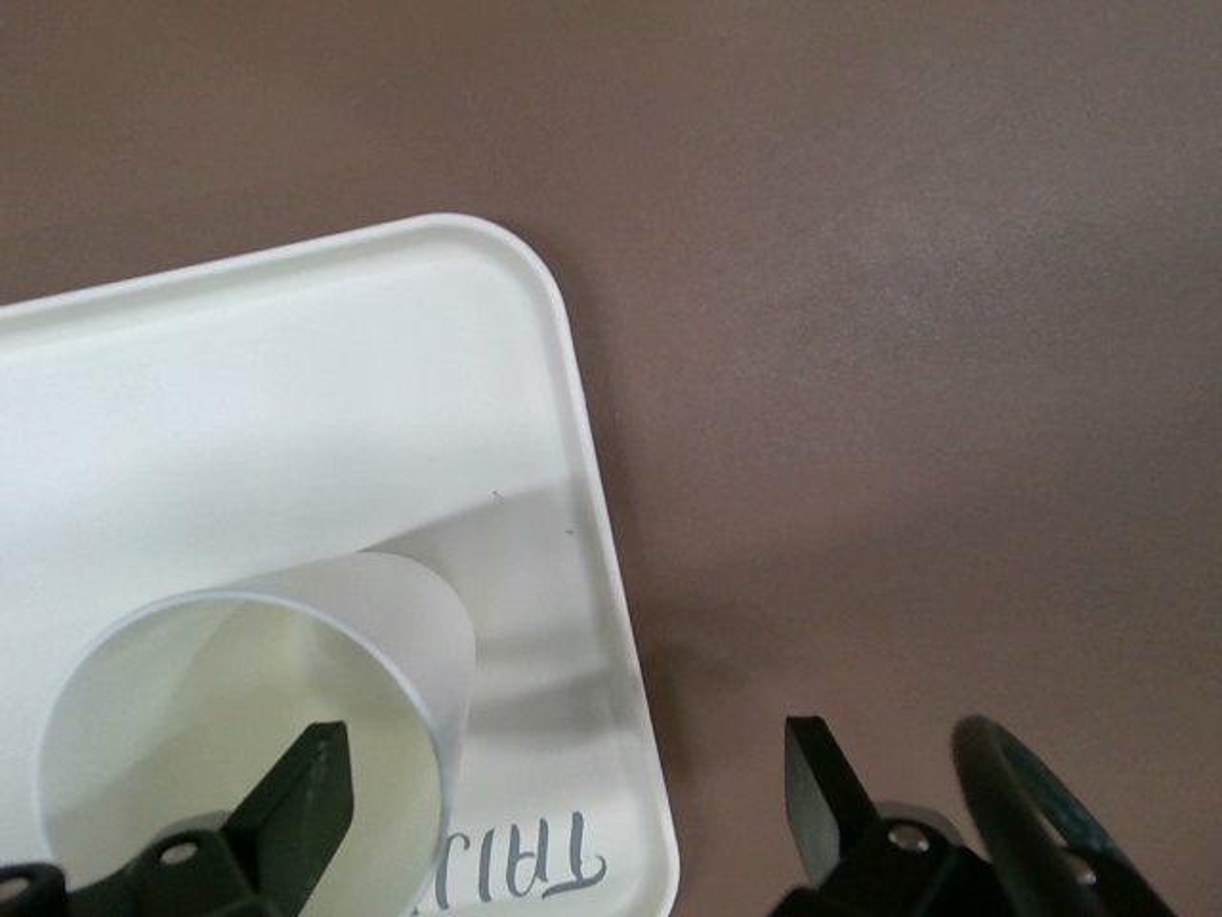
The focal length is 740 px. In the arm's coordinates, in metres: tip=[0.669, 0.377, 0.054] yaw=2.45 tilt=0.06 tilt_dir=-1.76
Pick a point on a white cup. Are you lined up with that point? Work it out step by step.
White cup: at (184, 702)
Where the gripper would land: (581, 652)
Gap right in the image ≈ -0.091 m
Gap up in the image ≈ 0.004 m
Image right, in the arm's axes = (cos(yaw), sin(yaw)) = (cos(2.45), sin(2.45)) = (-0.770, 0.638)
Image up, in the arm's axes = (-sin(yaw), cos(yaw)) = (-0.638, -0.770)
Move = gap right · image right + gap up · image up = -0.091 · (-0.770, 0.638) + 0.004 · (-0.638, -0.770) = (0.068, -0.061) m
Goal = tip + move = (0.669, 0.377) + (0.068, -0.061) = (0.737, 0.316) m
Distance to move = √(0.068² + (-0.061)²) = 0.091 m
Lined up (within 0.02 m)? 0.091 ≥ 0.02, so no
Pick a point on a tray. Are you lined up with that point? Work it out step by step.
Tray: at (222, 421)
Where the gripper would land: (581, 652)
Gap right in the image ≈ -0.103 m
Gap up in the image ≈ 0.069 m
Image right, in the arm's axes = (cos(yaw), sin(yaw)) = (cos(2.45), sin(2.45)) = (-0.770, 0.638)
Image up, in the arm's axes = (-sin(yaw), cos(yaw)) = (-0.638, -0.770)
Move = gap right · image right + gap up · image up = -0.103 · (-0.770, 0.638) + 0.069 · (-0.638, -0.770) = (0.035, -0.119) m
Goal = tip + move = (0.669, 0.377) + (0.035, -0.119) = (0.704, 0.258) m
Distance to move = √(0.035² + (-0.119)²) = 0.124 m
Lined up (within 0.02 m)? 0.124 ≥ 0.02, so no
